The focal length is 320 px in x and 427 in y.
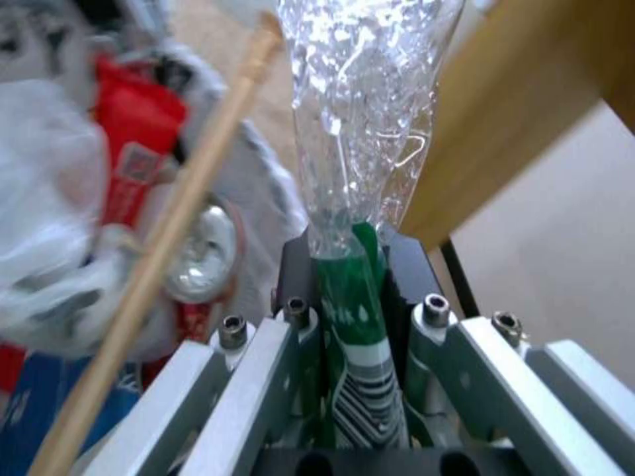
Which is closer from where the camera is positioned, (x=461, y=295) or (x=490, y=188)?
(x=490, y=188)

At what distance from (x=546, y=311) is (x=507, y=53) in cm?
64.4

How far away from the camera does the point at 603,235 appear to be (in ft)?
2.771

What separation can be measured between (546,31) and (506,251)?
2.063 feet

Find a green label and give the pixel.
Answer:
(350,291)

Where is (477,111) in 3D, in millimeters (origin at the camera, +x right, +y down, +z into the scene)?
(316, -185, 624)

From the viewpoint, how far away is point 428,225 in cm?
85.6

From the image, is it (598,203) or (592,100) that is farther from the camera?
(598,203)

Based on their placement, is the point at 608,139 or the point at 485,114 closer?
the point at 485,114

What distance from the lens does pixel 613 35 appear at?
0.569m

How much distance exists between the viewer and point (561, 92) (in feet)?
2.085

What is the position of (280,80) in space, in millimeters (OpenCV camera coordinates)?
(-115, -364, 994)

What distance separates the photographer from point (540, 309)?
93.3 centimetres

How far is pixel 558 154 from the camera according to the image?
3.136 ft

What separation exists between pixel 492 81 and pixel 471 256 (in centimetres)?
64.8

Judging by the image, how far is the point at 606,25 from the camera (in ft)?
1.808

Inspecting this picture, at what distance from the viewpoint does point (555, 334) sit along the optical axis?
0.893 m

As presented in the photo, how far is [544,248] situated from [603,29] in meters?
0.528
